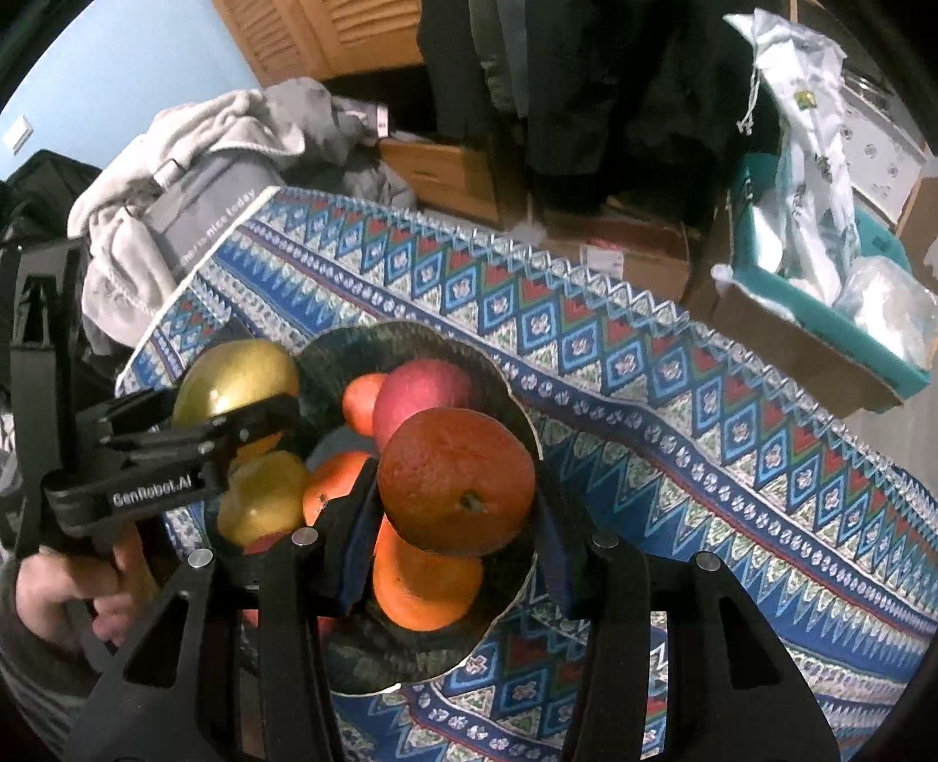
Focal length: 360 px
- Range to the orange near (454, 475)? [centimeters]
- About 8.9cm
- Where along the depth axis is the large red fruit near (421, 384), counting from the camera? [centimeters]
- About 18.8cm
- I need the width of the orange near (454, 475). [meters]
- About 0.044m
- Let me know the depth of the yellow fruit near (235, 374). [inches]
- About 6.3in
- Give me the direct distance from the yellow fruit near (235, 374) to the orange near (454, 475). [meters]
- About 0.134m
